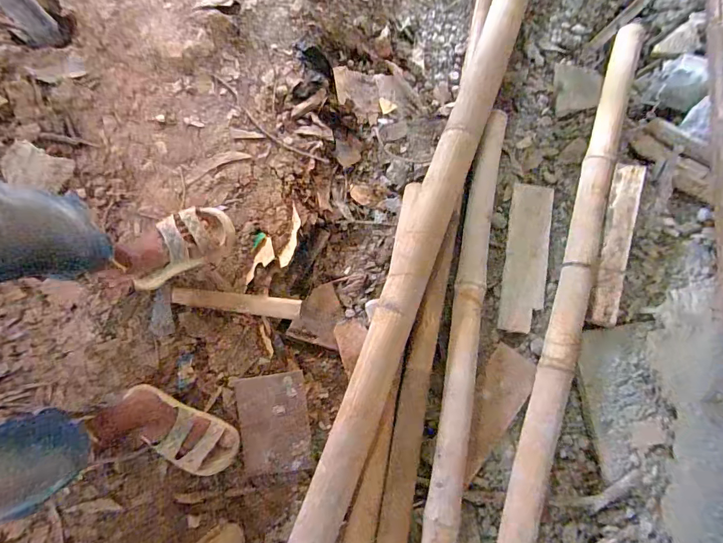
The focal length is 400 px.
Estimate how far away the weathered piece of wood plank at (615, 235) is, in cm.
86.6
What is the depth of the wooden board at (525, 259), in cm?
92.0
